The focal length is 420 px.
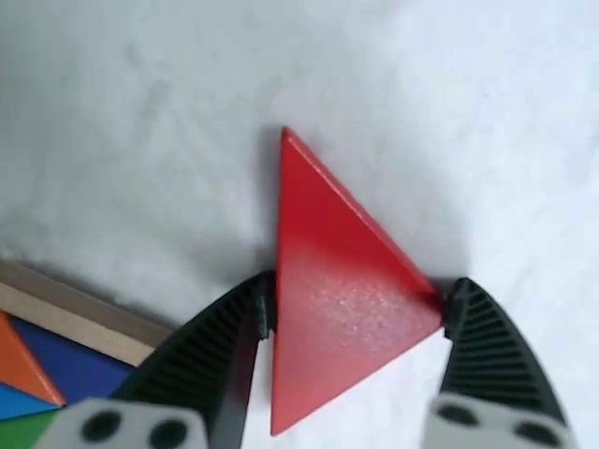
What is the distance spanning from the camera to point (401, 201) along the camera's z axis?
0.349 feet

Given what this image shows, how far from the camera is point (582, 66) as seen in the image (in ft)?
0.295

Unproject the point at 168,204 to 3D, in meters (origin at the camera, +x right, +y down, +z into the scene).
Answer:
(-0.037, -0.005, 0.110)

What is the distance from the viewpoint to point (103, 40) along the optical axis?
0.092 metres

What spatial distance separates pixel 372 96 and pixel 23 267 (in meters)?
0.105

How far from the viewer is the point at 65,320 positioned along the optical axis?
0.374 feet

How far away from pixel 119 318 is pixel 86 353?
14 mm

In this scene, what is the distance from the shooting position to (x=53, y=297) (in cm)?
11.4

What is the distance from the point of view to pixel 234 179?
106 mm

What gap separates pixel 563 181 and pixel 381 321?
5.8 cm

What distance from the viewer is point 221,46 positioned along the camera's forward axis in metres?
0.092

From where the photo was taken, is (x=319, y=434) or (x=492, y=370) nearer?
(x=492, y=370)

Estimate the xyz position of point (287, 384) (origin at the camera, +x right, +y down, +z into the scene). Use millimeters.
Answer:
(-7, 48, 127)

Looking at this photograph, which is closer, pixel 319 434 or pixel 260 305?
pixel 260 305

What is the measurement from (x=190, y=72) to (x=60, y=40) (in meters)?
0.028

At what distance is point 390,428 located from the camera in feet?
0.468

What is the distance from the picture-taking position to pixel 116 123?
10.1 cm

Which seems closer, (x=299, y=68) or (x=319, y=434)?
(x=299, y=68)

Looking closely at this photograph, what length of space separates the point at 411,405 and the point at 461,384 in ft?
0.187

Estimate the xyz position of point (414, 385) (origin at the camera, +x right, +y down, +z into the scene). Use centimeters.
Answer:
(3.3, 5.0, 13.3)

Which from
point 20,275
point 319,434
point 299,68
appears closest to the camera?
point 299,68

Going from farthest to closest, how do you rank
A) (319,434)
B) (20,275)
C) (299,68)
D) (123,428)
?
(319,434) > (20,275) > (299,68) > (123,428)

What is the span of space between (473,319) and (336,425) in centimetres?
6.9
